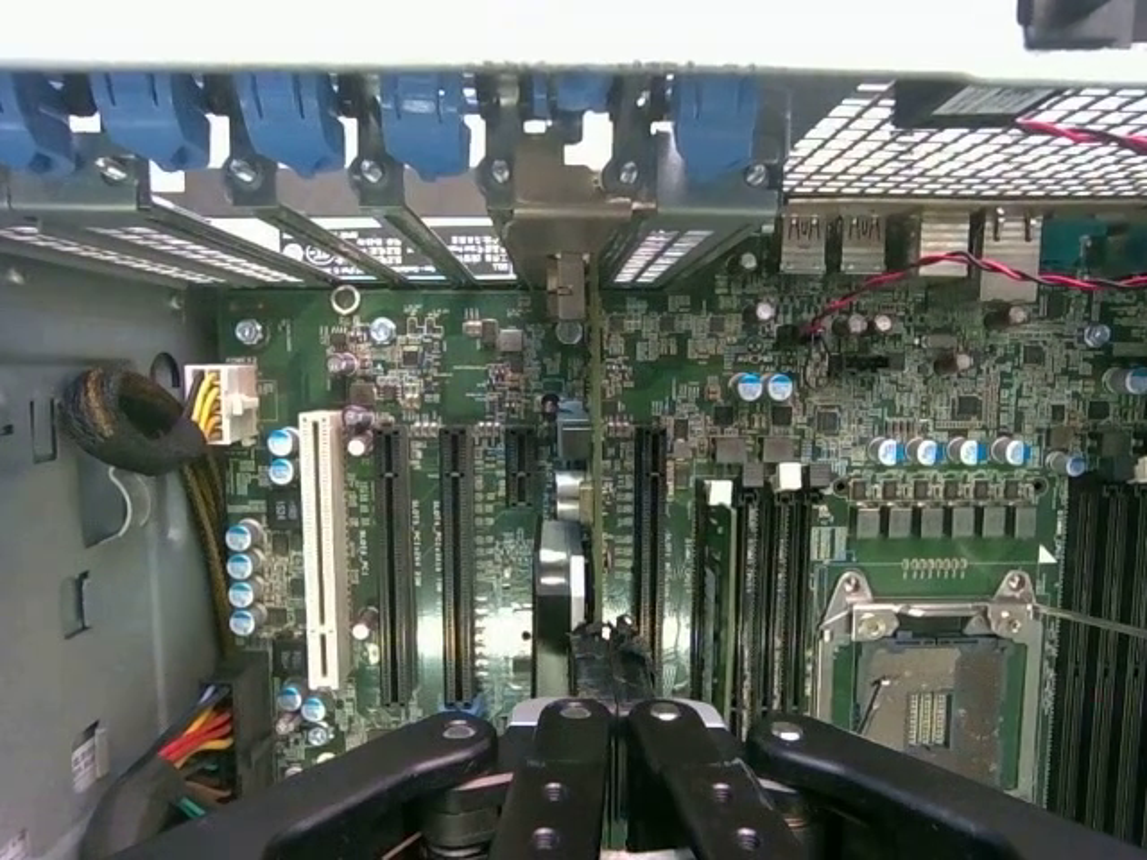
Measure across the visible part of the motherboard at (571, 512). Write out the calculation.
Real span ≈ 27.5 cm
Edge pixels: (228, 500), (1070, 530)
Apparent span = √((1070 - 228)² + (530 - 500)²) = 843 px
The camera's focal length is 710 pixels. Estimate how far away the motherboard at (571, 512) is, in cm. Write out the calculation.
Distance from the camera = focal length × real span / apparent span = 710 × 27.5 / 843 = 23.2 cm
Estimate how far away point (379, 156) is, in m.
0.11
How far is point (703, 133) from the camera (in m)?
0.10
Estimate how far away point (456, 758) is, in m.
0.09
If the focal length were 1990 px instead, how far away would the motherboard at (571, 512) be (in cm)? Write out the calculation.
Distance from the camera = focal length × real span / apparent span = 1990 × 27.5 / 843 = 64.9 cm
